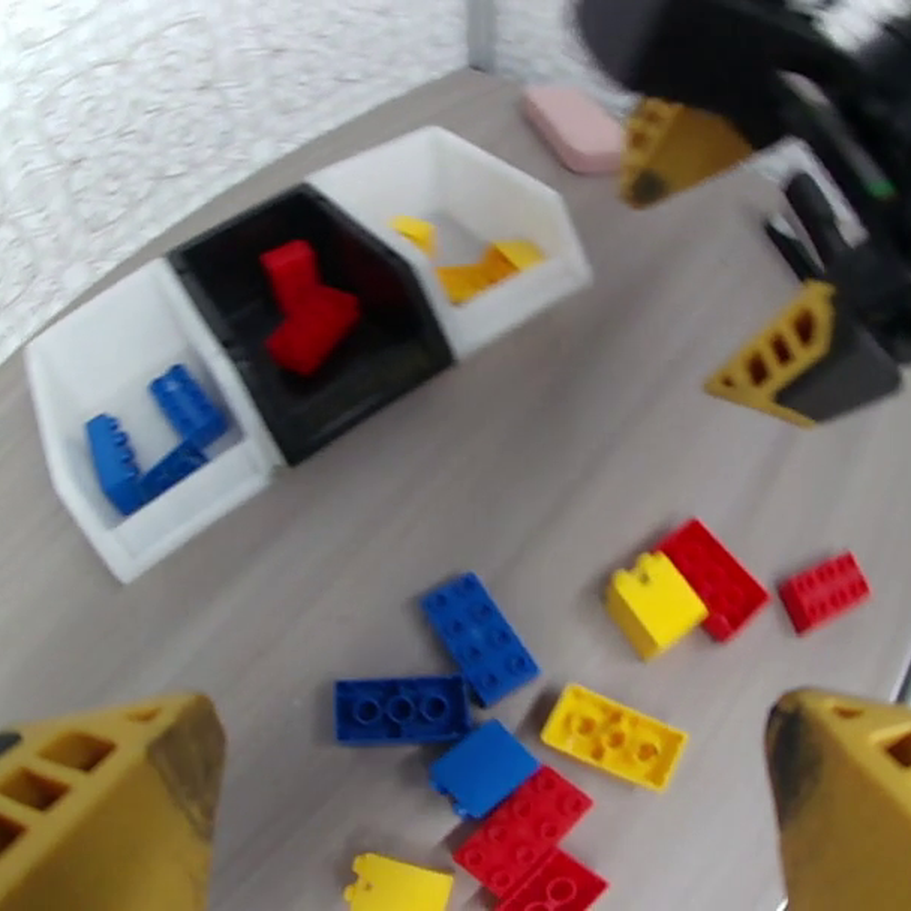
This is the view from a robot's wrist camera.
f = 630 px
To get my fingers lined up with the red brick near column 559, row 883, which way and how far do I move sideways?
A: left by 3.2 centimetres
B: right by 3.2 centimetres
B
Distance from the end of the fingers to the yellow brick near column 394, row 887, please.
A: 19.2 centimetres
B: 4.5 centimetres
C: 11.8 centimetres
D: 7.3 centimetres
A
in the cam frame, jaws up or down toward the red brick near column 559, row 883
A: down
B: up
A
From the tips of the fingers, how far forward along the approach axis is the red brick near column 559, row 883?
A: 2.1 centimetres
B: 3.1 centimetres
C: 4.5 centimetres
C
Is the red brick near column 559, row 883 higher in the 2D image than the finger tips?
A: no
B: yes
A
